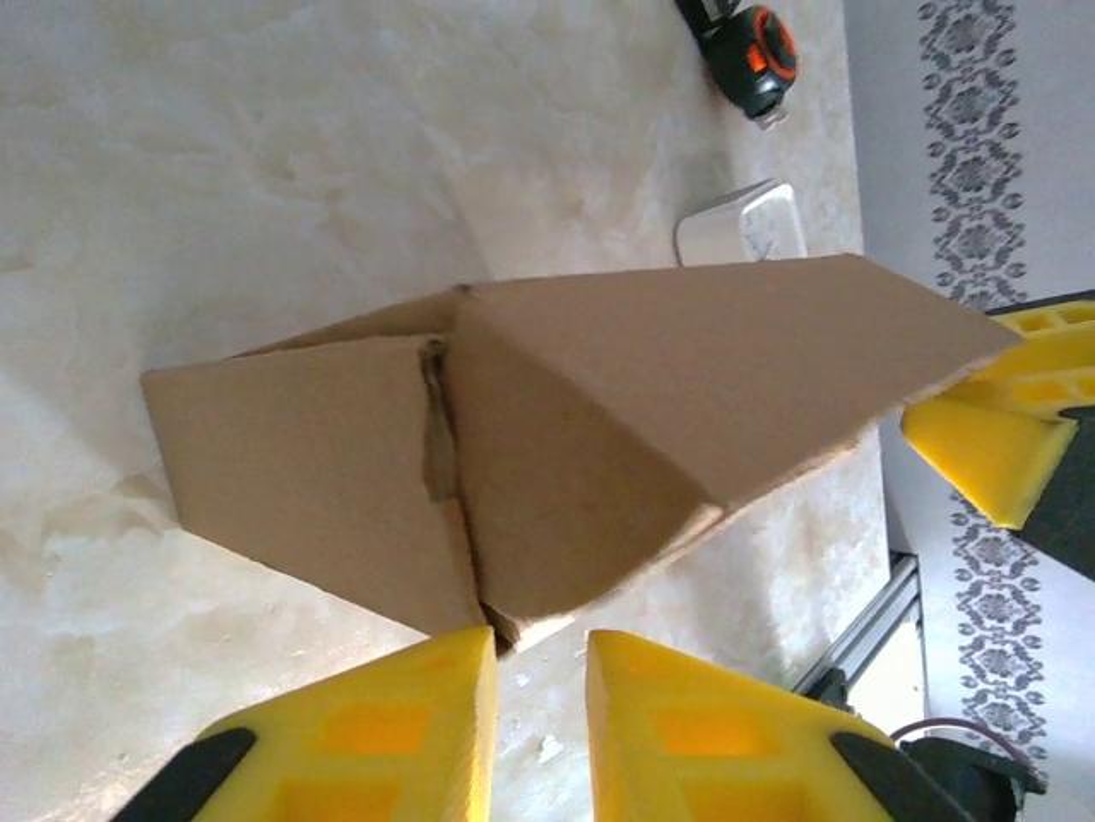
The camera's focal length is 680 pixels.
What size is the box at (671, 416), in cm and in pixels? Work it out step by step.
Physical size ≈ 22.0 cm
Endpoints: (218, 542), (999, 326)
Apparent size = √((999 − 218)² + (542 − 326)²) = 810 px
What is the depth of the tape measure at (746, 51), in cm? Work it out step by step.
Physical size ≈ 5.1 cm
Endpoints: (710, 69), (787, 32)
Apparent size = √((787 − 710)² + (69 − 32)²) = 85 px
Distance = focal length × physical size ÷ apparent size = 680 × 5.1 ÷ 85 = 40.8 cm
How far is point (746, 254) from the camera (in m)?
0.378
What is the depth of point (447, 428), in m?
0.105
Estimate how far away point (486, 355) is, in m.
0.096
